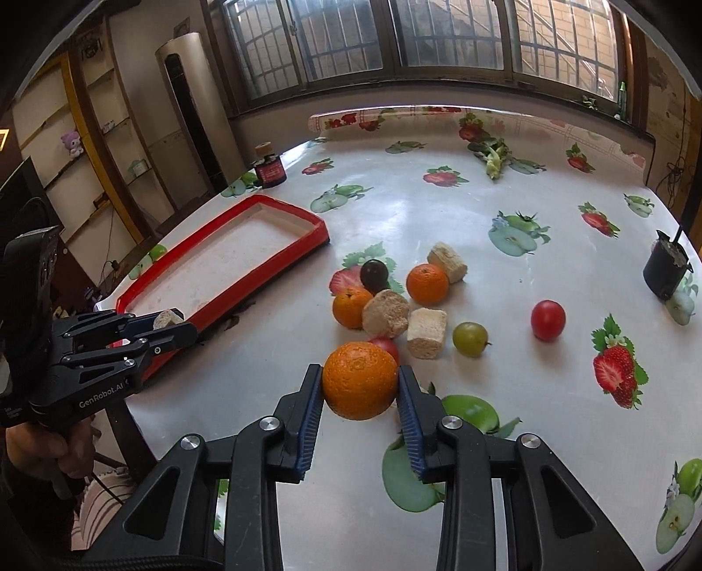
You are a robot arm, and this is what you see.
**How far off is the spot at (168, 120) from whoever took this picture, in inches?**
Looks like 53.6 in.

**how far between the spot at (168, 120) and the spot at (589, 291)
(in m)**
That's roughly 2.524 m.

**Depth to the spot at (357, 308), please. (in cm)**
Roughly 21.5 cm.

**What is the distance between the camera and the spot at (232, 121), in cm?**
Roughly 169.6 cm.

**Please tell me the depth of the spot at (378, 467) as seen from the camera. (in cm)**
15.4 cm or so.

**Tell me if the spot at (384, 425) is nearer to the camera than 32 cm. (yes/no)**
yes

